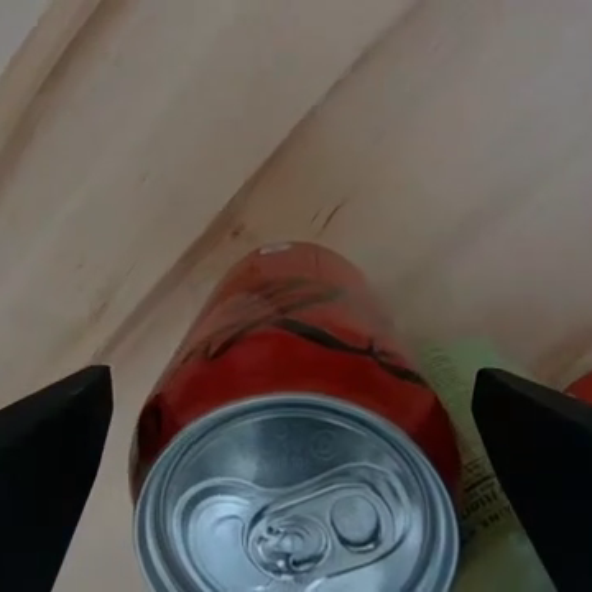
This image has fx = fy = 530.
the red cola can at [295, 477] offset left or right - 0.1 in to the left
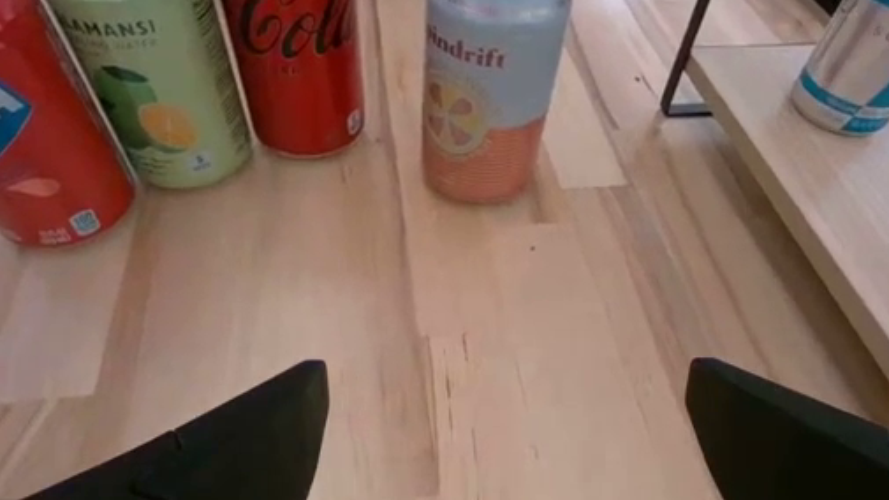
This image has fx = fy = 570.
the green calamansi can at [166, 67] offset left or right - 5.6 in to the left
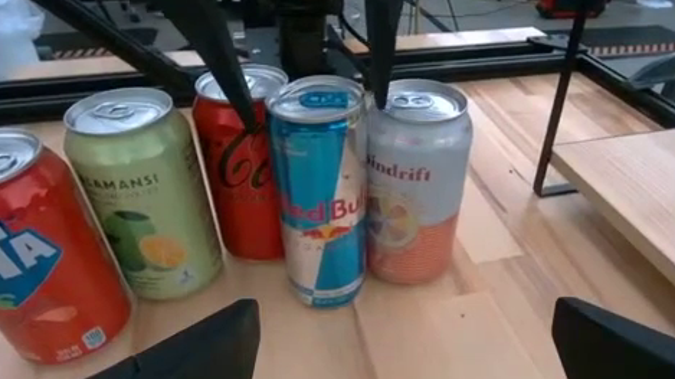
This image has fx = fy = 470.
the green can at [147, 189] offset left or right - 5.1 in to the left
